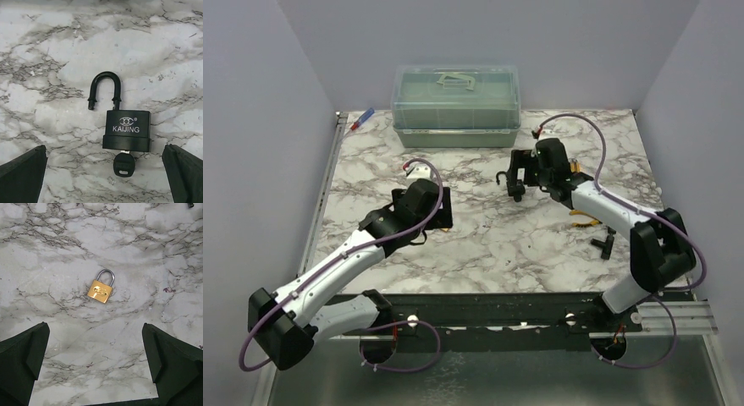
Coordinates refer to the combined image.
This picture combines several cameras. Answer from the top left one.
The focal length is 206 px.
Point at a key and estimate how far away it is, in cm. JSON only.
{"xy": [124, 165], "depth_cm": 24.3}
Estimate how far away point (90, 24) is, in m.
0.286
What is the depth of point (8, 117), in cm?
30.6
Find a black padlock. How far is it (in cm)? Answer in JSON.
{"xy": [126, 129], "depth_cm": 23.7}
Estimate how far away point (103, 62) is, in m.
0.278
